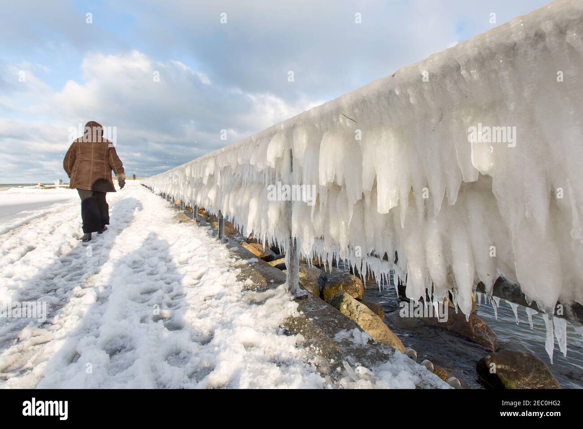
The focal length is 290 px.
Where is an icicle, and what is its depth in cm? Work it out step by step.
Location: (548, 336)
Endpoints: (546, 312), (551, 363)
Size in pixels = √((551 − 546)² + (363 − 312)²) = 51 px
True size ≈ 23.2 cm
Depth = focal length × true size ÷ size in pixels = 290 × 23.2 ÷ 51 = 131.9 cm
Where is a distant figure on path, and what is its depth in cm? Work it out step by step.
Location: (93, 176)
Endpoints: (89, 238), (92, 120)
Size in pixels = √((92 − 89)² + (238 − 120)²) = 118 px
True size ≈ 156.1 cm
Depth = focal length × true size ÷ size in pixels = 290 × 156.1 ÷ 118 = 383.6 cm
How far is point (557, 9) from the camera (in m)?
1.104
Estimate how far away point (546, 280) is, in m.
1.192
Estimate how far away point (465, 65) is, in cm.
123.5
